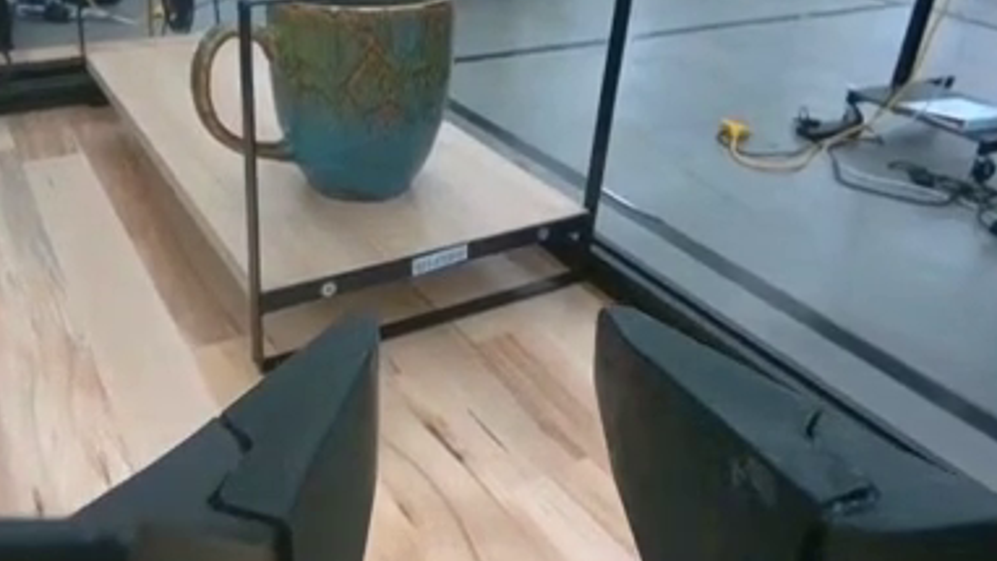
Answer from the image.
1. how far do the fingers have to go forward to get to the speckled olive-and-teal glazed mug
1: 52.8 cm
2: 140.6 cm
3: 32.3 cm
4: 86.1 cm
3
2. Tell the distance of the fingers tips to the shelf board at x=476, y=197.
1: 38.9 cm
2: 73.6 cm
1
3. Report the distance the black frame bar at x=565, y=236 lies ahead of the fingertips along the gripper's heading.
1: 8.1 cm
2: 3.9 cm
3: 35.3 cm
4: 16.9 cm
3
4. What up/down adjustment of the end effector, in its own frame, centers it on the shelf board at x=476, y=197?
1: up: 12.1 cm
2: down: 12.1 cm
2
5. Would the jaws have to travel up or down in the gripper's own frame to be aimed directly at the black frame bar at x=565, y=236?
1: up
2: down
2
